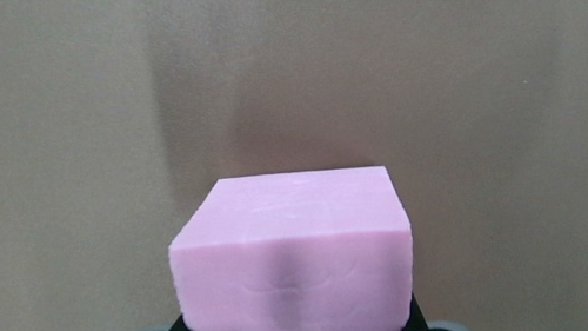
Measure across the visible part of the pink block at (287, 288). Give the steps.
Actual size: about 5.9 cm
Endpoints: (175, 288), (411, 288)
Size in the image = 411 - 175 = 236 px
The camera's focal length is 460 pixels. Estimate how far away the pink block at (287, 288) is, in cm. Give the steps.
Distance = focal length * actual size / size in the image = 460 * 5.9 / 236 = 11.5 cm
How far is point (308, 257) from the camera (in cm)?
11.2
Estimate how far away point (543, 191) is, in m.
0.179
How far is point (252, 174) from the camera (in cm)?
17.1
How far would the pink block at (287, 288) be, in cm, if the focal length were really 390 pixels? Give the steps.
Distance = focal length * actual size / size in the image = 390 * 5.9 / 236 = 9.8 cm
